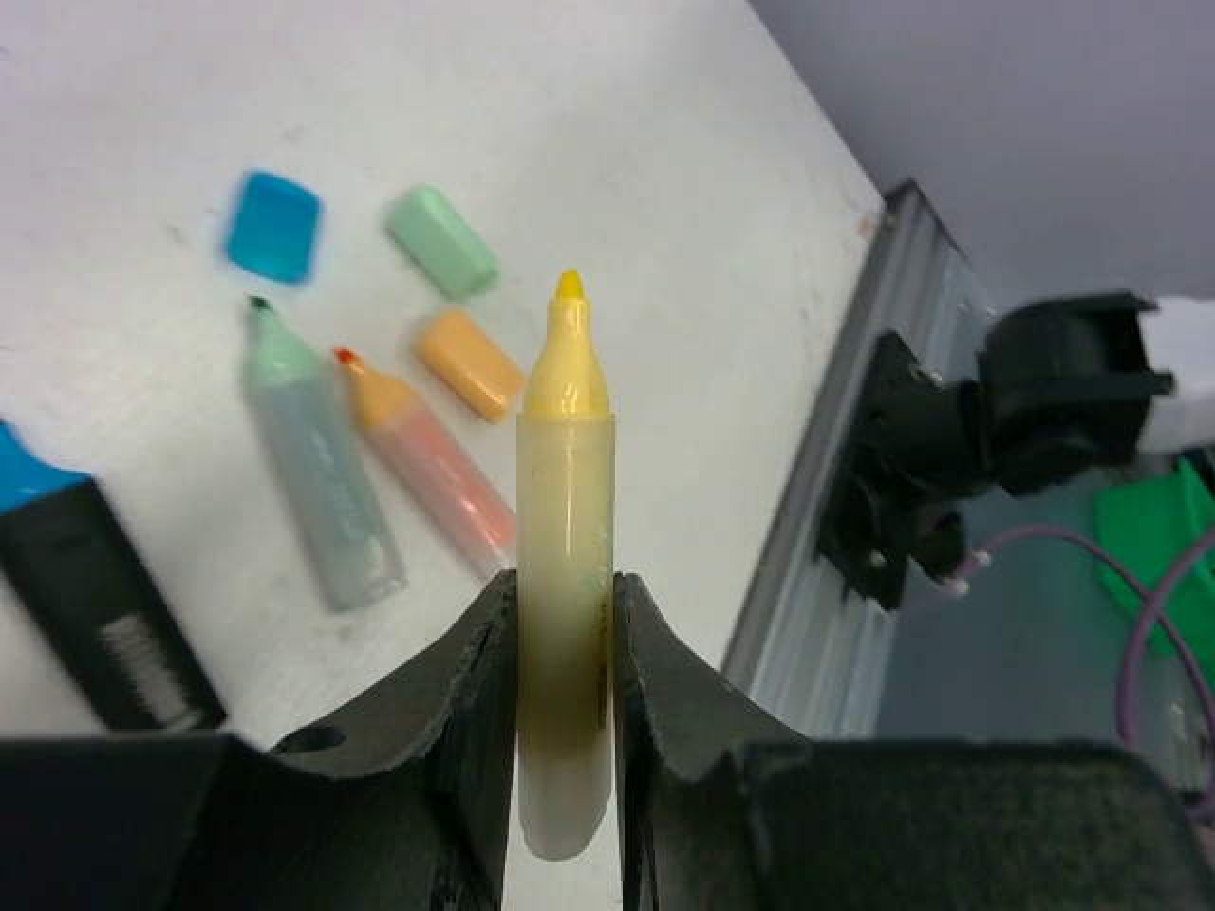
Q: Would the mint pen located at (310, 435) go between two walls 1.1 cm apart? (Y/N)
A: N
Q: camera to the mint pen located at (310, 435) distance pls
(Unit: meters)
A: About 0.226 m
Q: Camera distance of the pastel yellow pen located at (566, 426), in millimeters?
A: About 129 mm
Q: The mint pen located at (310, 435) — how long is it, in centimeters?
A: About 10.2 cm
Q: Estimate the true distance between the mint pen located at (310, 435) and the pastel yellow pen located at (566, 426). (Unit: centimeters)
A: About 13.0 cm
